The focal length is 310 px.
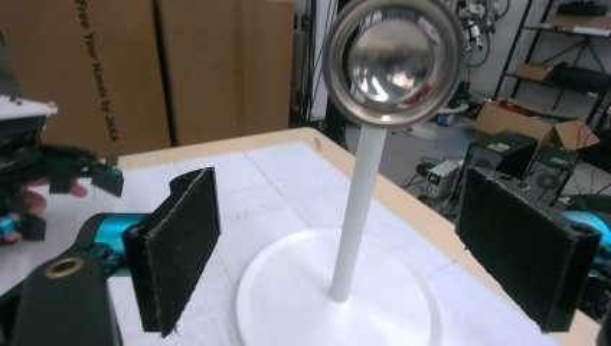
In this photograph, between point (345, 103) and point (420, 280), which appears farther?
point (420, 280)

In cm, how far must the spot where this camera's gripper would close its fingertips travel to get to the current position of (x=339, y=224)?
33.3

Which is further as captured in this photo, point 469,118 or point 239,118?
point 469,118

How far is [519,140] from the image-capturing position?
152.6cm

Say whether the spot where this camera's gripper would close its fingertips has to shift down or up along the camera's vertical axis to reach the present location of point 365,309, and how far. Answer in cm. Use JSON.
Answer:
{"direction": "down", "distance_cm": 12.7}

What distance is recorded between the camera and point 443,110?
260.6 cm

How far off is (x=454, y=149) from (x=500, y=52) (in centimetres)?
113.9

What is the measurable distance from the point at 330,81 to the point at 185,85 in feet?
5.788

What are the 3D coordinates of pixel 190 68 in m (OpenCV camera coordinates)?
(-0.636, -0.579, 1.737)

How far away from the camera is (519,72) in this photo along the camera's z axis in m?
2.444

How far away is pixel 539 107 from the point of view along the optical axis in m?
2.287

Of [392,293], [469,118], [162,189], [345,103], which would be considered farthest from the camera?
[469,118]

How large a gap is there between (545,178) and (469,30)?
1.599 meters

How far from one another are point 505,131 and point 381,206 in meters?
1.494

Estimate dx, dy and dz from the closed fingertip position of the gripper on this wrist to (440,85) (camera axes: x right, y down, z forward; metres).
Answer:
(0.072, -0.058, 0.074)

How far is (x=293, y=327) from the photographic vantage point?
284 mm

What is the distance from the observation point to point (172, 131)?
1973 mm

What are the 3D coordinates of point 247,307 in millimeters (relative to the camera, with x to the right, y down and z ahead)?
(-56, 130, 300)

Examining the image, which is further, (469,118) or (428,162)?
(469,118)

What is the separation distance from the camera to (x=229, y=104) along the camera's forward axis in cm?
193.9

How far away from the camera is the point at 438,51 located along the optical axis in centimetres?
17.9

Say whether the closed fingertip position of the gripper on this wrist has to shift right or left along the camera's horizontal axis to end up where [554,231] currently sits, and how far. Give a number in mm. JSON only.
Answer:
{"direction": "right", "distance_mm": 39}

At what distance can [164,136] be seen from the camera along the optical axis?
191.4 centimetres

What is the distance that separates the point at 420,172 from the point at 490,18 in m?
1.737

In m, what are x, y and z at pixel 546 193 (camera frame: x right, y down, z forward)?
(1.079, 0.095, 1.387)

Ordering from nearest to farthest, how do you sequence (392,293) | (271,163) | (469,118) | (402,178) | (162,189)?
1. (392,293)
2. (162,189)
3. (271,163)
4. (402,178)
5. (469,118)

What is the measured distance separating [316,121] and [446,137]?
1.037 metres
